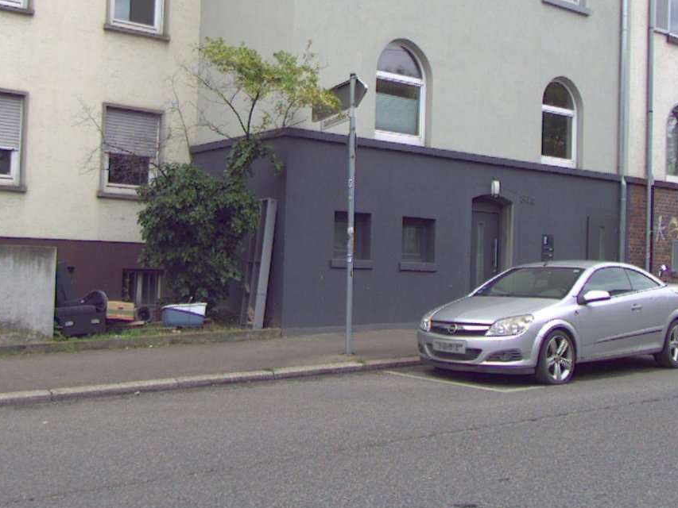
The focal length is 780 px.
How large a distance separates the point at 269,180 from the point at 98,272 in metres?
3.62

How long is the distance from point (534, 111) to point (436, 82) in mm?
2728

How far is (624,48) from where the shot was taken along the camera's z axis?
18228mm

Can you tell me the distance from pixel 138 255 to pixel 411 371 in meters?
4.45

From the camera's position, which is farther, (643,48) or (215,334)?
(643,48)

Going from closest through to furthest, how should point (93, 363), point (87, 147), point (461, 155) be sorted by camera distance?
point (93, 363) → point (87, 147) → point (461, 155)

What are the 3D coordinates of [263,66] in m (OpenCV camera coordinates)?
(-1.06, -2.50, 10.75)

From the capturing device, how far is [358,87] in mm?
10751

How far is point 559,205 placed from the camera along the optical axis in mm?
16748

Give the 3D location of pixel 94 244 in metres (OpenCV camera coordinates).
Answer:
(-4.34, -0.15, 13.44)

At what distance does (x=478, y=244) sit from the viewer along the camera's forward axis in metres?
15.6

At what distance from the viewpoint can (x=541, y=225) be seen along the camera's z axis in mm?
16326

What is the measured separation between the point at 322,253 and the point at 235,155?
7.39ft

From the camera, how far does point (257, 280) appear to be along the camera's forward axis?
12216 millimetres

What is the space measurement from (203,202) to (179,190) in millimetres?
430

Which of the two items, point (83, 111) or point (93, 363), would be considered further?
point (83, 111)

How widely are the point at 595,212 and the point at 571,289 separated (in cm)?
789

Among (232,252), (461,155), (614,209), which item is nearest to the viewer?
(232,252)

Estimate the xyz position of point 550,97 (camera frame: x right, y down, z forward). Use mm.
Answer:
(4885, -3582, 19534)

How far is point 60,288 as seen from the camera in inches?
416

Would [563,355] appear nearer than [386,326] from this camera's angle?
Yes

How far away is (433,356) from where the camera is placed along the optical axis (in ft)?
32.4

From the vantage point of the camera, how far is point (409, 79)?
47.1 feet
